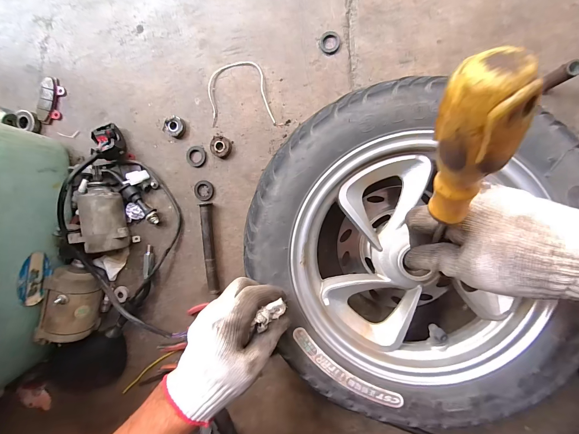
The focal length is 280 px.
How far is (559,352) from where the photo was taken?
0.925 ft

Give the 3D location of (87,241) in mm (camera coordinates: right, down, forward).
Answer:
(-300, 37, 410)

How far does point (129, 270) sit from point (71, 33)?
0.402m

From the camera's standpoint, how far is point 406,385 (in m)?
0.311

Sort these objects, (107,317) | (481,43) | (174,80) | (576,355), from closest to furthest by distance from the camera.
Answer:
(576,355) → (481,43) → (174,80) → (107,317)

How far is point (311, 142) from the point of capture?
0.985 feet

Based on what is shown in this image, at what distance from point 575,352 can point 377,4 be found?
473mm

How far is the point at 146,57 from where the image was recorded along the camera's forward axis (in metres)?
0.436

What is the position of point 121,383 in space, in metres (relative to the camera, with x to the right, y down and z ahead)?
(-0.300, 0.298, 0.495)

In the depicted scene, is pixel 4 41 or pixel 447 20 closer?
pixel 447 20

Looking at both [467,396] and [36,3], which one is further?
[36,3]

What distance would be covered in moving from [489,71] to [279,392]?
19.78 inches

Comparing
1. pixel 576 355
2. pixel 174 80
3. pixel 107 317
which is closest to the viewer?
pixel 576 355

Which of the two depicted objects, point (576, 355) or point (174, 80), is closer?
point (576, 355)

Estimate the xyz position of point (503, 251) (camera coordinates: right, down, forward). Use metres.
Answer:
(0.146, 0.024, 0.190)

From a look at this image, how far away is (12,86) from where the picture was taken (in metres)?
0.478

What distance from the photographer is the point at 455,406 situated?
0.982 feet

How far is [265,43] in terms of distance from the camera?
40.8cm

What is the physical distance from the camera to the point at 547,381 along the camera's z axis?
28.5cm

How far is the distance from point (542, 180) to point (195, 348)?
0.381 m

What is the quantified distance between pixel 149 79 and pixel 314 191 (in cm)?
33.9

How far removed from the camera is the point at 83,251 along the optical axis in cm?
42.1

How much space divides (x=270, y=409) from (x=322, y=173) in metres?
0.409
